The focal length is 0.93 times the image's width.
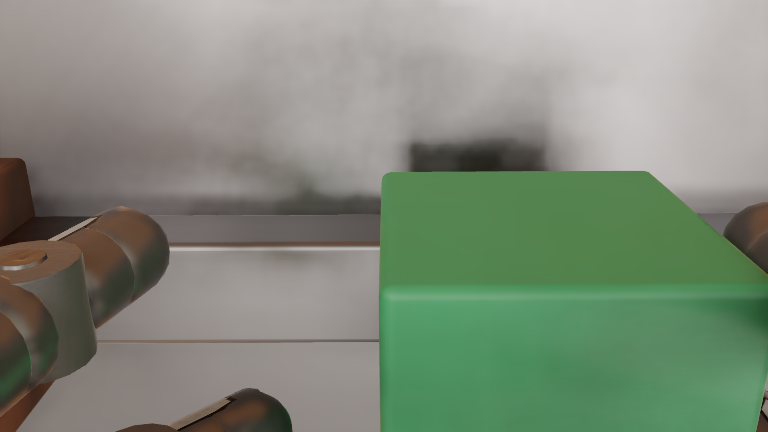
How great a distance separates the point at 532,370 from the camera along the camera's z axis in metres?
0.109

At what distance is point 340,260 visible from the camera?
0.187 m

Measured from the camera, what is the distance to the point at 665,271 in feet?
0.359

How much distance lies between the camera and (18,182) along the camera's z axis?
0.650ft

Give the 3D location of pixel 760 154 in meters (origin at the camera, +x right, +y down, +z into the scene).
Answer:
(0.105, -0.017, 0.200)

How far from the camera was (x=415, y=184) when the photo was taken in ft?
0.493

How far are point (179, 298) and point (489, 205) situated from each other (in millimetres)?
95

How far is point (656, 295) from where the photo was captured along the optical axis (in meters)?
0.105

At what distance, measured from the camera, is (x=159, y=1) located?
0.612 ft

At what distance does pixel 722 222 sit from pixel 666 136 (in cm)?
2.8

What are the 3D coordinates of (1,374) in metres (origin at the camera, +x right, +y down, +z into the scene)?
(-0.047, 0.020, 0.089)

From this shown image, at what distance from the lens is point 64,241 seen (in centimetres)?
11.1

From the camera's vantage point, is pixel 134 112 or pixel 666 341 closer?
pixel 666 341

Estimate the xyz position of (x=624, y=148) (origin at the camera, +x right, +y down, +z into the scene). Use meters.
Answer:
(0.067, -0.019, 0.200)

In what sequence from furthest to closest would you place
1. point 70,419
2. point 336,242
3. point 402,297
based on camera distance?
point 70,419
point 336,242
point 402,297

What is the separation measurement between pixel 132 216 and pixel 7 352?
37 mm

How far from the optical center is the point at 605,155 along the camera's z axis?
0.658ft

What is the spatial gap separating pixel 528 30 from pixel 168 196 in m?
0.110

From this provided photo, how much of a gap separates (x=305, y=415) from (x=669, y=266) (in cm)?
15.0

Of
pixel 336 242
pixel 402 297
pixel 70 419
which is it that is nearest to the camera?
pixel 402 297

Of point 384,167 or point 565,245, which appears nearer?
point 565,245

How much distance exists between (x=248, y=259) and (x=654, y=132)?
0.380 ft

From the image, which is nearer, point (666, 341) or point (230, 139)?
point (666, 341)
